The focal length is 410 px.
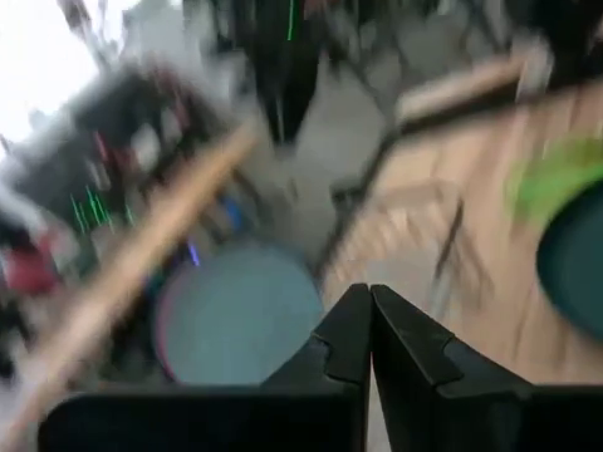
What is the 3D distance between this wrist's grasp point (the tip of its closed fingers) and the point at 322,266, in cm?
59.2

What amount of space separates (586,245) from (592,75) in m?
0.314

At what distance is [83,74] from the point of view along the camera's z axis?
132.57 inches

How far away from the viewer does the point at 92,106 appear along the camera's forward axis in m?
2.689

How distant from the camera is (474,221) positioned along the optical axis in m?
0.523

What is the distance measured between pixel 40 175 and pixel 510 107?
3.028m

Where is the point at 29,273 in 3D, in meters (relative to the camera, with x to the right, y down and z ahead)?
(-1.782, 0.311, 2.799)

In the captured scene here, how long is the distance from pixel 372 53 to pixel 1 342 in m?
3.330

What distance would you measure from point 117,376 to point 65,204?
138.6cm

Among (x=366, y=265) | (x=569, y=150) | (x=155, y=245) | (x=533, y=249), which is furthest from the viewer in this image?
(x=155, y=245)

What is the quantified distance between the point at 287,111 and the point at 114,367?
6.859 feet

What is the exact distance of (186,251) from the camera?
2.617 meters

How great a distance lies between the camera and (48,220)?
2.855 m

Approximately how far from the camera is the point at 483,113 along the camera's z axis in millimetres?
671

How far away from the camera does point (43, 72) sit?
3.242m

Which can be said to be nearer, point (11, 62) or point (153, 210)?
point (153, 210)

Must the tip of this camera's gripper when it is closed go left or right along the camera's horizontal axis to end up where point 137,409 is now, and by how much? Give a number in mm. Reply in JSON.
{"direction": "left", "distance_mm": 33}

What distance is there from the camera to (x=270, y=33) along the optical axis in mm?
402

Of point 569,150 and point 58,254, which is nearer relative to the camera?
point 569,150

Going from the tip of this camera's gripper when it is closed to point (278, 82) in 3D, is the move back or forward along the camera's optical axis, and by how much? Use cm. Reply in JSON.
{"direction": "forward", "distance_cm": 31.5}

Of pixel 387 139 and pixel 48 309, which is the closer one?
pixel 387 139

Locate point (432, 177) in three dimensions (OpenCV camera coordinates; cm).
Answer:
(21.5, -7.9, 65.1)

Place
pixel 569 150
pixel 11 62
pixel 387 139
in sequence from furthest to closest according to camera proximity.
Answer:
pixel 11 62
pixel 387 139
pixel 569 150

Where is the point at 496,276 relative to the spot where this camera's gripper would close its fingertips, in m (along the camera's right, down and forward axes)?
(0.202, 0.037, 0.334)

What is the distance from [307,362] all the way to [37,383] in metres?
1.969

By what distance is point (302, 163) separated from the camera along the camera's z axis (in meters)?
3.535

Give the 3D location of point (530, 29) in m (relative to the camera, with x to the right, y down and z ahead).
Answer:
(0.313, -0.269, 0.531)
